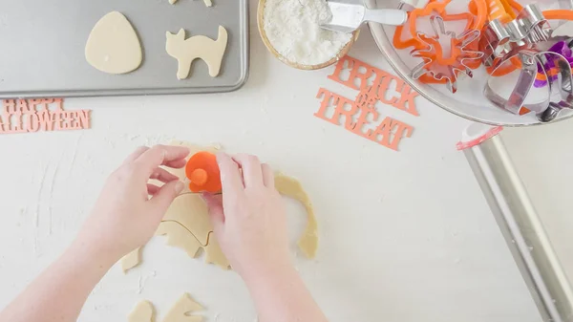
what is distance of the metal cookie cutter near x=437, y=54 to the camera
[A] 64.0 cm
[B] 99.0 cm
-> B
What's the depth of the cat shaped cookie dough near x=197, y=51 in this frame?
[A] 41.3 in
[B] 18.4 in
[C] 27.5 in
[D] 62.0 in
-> A
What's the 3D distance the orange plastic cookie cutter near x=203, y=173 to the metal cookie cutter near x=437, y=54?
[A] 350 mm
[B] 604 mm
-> A
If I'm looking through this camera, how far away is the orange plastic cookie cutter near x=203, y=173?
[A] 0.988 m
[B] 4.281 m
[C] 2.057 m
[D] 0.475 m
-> A
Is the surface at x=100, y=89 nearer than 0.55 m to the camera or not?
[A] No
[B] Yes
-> A
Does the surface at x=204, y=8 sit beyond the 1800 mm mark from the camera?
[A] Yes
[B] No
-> B
